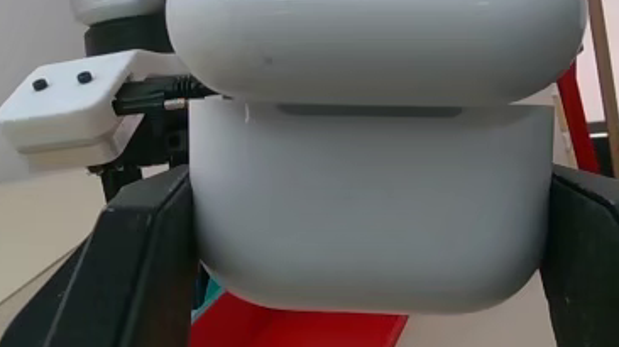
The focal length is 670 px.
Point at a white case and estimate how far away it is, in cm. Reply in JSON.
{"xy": [359, 82], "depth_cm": 7.9}
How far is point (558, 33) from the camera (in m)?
0.075
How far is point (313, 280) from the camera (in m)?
0.089
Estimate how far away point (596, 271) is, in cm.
7.9
